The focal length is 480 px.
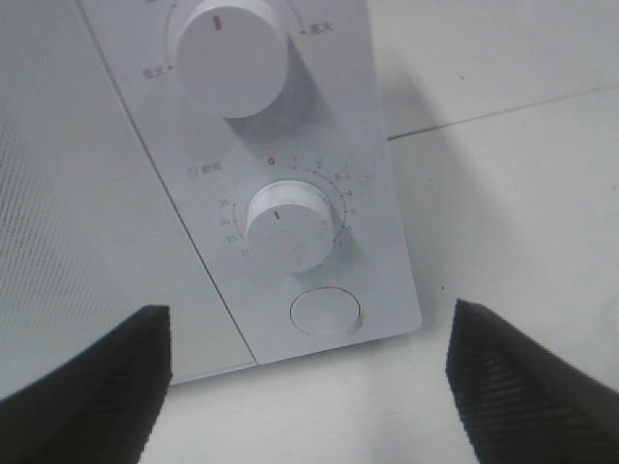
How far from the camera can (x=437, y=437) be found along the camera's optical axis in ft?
0.736

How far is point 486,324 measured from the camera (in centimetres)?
10.3

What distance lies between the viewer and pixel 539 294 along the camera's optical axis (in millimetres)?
276

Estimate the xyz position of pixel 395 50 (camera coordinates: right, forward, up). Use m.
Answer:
(0.116, 0.658, 0.221)

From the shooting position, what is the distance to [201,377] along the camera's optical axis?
0.269 metres

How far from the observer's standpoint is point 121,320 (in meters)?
0.243

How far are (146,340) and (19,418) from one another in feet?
0.106

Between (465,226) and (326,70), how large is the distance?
20.3cm

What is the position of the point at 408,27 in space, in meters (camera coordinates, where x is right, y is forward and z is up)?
(0.148, 0.726, 0.278)

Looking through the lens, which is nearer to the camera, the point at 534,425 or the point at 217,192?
the point at 534,425

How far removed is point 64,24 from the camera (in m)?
0.165

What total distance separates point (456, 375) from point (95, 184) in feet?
0.514

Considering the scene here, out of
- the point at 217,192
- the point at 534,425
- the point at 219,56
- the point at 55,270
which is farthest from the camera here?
the point at 55,270

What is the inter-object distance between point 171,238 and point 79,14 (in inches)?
3.73

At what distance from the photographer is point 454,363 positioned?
0.118 metres

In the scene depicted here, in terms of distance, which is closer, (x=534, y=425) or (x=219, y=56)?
(x=534, y=425)

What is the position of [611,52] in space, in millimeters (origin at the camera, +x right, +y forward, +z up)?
(312, 503, 166)

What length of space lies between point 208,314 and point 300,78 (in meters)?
0.128

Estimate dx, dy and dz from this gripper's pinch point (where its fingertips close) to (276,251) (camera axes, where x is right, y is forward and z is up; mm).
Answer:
(-14, 79, 15)

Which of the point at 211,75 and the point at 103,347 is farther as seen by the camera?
the point at 211,75

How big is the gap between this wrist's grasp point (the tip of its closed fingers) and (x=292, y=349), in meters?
0.144

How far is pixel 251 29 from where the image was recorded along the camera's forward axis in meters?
0.150

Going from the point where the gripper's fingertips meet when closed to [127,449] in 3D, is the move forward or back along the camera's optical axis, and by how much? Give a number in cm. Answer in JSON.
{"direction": "back", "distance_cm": 2.7}

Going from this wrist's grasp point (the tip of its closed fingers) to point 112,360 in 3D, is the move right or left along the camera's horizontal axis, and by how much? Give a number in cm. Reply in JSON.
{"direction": "left", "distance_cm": 3.6}

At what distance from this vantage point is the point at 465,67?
55.8 centimetres

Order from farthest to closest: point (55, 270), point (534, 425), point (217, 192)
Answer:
point (55, 270) → point (217, 192) → point (534, 425)

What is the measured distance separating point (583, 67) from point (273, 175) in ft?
1.414
